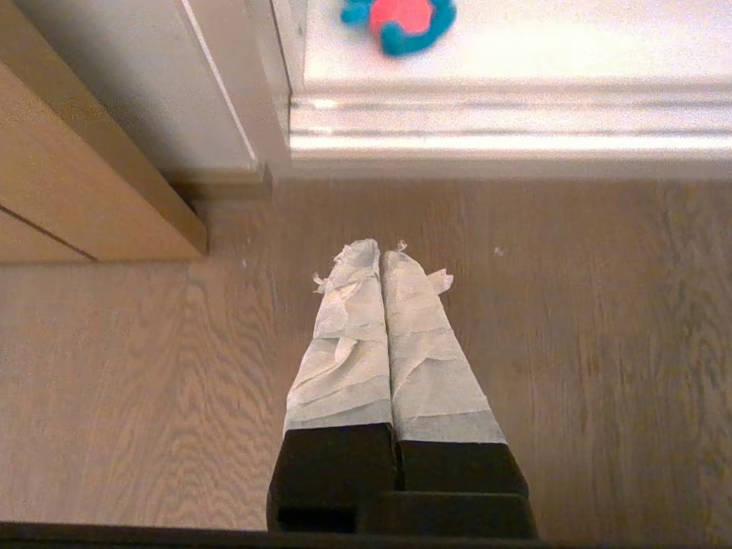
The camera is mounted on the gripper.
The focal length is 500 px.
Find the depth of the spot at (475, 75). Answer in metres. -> 0.657 metres
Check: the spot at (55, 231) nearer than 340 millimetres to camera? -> nope
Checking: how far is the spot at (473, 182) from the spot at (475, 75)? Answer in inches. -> 5.5 inches
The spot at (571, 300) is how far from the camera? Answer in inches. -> 26.1 inches
